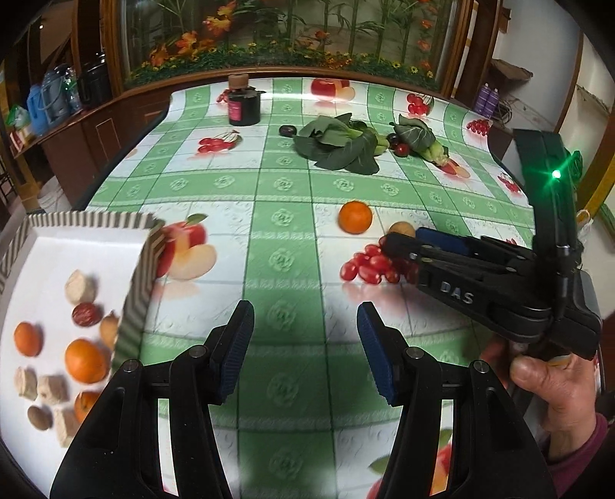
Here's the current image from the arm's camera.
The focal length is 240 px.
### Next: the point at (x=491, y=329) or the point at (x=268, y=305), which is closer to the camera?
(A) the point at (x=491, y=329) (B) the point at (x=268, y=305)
A

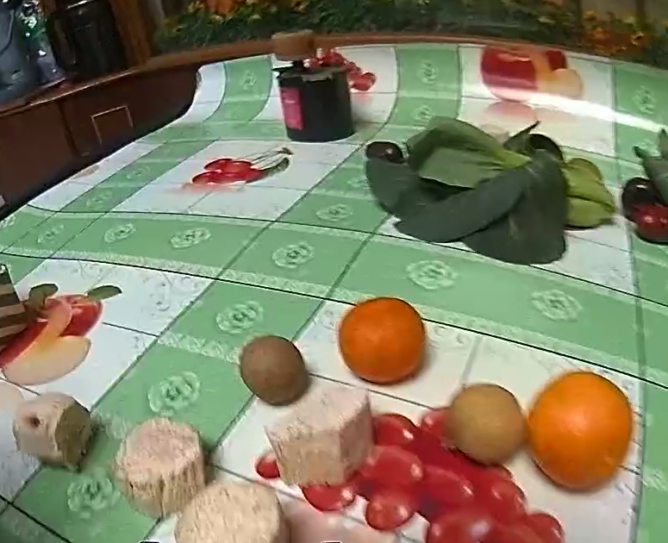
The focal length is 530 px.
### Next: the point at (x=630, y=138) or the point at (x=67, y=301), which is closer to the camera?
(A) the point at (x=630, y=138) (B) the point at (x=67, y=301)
B

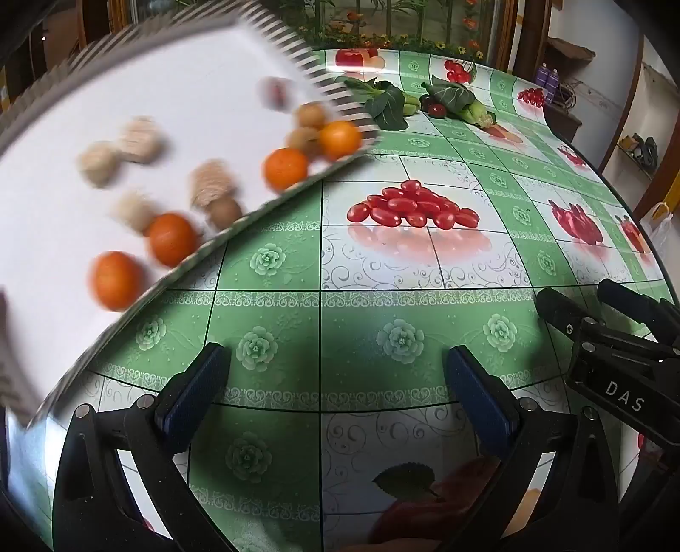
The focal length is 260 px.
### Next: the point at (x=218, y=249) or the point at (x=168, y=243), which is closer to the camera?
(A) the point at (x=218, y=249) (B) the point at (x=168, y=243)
B

